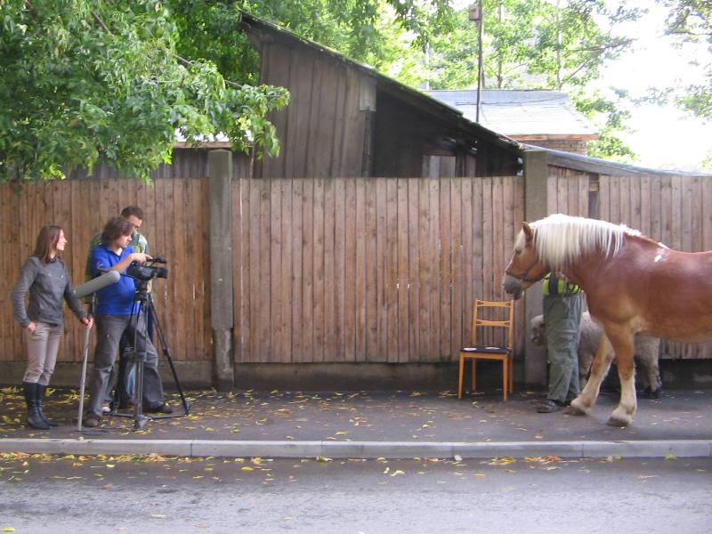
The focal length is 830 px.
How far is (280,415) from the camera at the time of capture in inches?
333

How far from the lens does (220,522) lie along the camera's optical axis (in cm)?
523

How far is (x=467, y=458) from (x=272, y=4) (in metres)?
10.6

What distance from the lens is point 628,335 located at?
773 cm

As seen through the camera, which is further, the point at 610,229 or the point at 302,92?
the point at 302,92

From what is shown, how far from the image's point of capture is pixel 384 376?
32.0 feet

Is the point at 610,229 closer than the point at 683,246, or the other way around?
the point at 610,229

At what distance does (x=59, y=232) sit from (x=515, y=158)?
6.10 m

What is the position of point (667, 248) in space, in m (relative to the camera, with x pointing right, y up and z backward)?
(2.91, 0.17, -7.82)

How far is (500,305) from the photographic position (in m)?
9.38

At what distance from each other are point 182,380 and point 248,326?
1.02 metres

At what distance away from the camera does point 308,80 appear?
1202 cm

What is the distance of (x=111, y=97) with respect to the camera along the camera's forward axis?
860cm

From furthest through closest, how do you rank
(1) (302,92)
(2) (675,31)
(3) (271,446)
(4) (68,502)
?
(2) (675,31) > (1) (302,92) > (3) (271,446) > (4) (68,502)

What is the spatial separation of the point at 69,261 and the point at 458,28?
2455 centimetres

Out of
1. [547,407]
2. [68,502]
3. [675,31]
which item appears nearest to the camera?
[68,502]

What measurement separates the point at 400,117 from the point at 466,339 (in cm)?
390

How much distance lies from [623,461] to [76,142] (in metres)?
5.75

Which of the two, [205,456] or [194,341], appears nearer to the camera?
[205,456]

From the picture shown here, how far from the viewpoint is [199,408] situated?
28.9ft

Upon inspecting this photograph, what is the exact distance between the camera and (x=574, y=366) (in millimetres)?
8750

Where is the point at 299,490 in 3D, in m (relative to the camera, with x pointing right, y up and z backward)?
(-0.41, -1.61, -5.99)

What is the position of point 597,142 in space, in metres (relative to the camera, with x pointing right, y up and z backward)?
(8.78, 4.51, -30.33)
